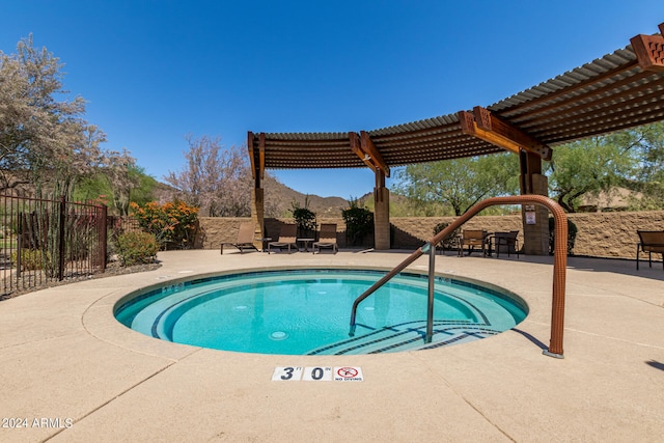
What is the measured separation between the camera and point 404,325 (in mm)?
4023

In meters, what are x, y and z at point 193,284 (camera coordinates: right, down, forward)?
(-2.70, 1.23, 5.96)

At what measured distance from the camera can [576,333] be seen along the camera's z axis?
2729 millimetres

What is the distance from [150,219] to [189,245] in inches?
72.4

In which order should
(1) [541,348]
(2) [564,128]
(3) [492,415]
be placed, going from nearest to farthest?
(3) [492,415] < (1) [541,348] < (2) [564,128]

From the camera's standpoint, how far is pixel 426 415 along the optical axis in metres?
1.53

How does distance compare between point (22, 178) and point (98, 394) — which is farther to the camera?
point (22, 178)

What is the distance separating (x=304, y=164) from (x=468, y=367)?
11796mm

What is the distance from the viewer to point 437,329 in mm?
3752

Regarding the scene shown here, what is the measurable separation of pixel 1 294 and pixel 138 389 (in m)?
4.42

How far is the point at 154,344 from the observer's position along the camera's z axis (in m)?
2.50

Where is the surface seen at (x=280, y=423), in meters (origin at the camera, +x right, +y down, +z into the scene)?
(-0.24, 0.96, 1.46)

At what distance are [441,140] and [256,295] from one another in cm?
780

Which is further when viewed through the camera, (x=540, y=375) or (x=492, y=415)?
(x=540, y=375)

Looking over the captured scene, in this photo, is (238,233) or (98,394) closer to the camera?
(98,394)

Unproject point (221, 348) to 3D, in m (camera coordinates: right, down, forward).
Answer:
(-1.25, 1.43, 3.46)

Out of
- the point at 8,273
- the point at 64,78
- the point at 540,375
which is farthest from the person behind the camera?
the point at 64,78

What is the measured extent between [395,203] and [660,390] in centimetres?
2373

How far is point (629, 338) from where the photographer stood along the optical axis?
8.53ft

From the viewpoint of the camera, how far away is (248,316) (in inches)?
178

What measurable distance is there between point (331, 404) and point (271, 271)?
5919 mm

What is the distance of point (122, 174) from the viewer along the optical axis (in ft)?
51.5

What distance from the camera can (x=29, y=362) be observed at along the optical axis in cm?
215
